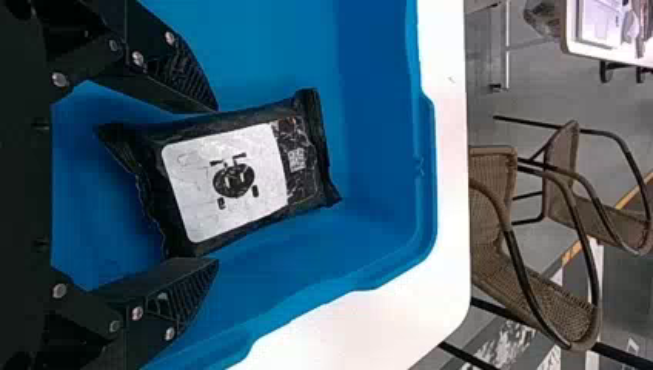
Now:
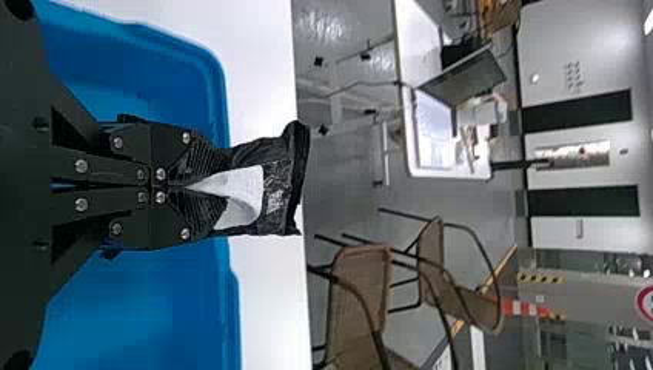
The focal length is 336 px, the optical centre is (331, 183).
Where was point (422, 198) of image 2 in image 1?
[546, 105]
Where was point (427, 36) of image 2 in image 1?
out of view
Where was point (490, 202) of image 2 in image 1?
[632, 113]
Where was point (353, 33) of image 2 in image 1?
out of view
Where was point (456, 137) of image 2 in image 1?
[627, 6]
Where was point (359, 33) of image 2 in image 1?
out of view
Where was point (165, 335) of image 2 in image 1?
[342, 177]
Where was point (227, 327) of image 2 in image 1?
[421, 160]
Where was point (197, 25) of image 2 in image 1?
out of view
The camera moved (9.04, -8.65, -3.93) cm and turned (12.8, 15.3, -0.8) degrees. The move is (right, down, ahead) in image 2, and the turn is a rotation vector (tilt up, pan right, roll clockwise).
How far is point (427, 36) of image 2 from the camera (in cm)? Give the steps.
In image 1: out of view, so can't triangulate
Estimated depth: about 120.3 cm
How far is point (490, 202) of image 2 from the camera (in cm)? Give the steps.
In image 1: (632, 113)
Lens distortion: small
Corrected for the turn = (632, 113) rotated by (-12.8, -15.3, 0.8) degrees = (496, 197)
Parallax in x = 496 - 490 = 6 px, too small to triangulate
Estimated depth: about 551.0 cm
